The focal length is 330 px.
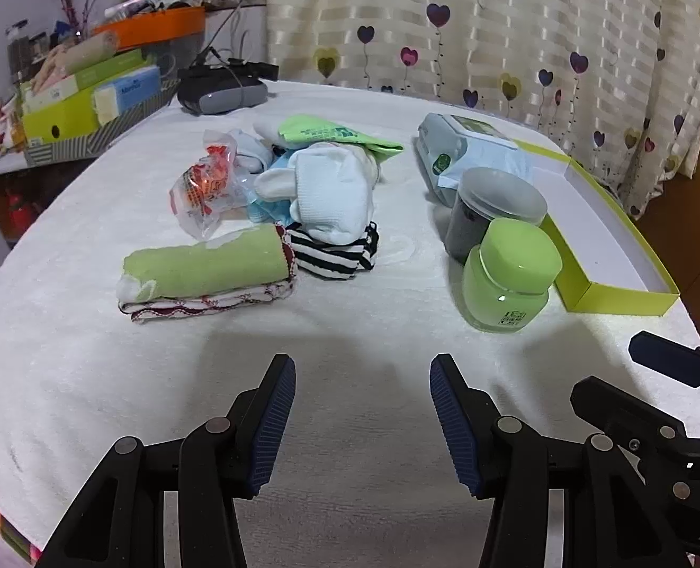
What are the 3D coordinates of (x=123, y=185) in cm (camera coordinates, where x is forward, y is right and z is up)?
(27.9, -24.5, 10.4)

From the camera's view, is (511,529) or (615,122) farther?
(615,122)

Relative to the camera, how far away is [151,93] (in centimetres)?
45.1

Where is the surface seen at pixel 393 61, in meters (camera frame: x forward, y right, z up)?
(0.638, 0.098, 0.528)

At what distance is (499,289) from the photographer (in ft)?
0.562

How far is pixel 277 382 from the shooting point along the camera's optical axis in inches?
3.96

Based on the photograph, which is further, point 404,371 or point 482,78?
point 482,78

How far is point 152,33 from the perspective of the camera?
473 millimetres

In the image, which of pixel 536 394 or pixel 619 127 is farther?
pixel 619 127

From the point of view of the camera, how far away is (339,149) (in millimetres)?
201

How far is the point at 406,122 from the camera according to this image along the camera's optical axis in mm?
447

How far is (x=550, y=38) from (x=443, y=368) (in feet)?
2.910

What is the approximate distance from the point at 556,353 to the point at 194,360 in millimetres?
230

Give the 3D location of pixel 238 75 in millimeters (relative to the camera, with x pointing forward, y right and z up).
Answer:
(421, -181, 329)

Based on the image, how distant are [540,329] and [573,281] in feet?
0.166

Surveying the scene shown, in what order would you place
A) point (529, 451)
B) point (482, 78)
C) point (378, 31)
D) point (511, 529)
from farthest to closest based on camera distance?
point (482, 78)
point (378, 31)
point (529, 451)
point (511, 529)

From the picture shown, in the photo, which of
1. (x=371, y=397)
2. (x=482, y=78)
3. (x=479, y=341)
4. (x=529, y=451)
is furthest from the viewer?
(x=482, y=78)

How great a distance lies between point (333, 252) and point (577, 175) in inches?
15.81

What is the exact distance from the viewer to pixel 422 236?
0.259 meters

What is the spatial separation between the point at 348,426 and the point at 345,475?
1.00 inches

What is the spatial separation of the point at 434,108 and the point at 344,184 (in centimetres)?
44.5

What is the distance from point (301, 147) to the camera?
0.250m

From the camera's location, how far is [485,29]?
1.774 ft
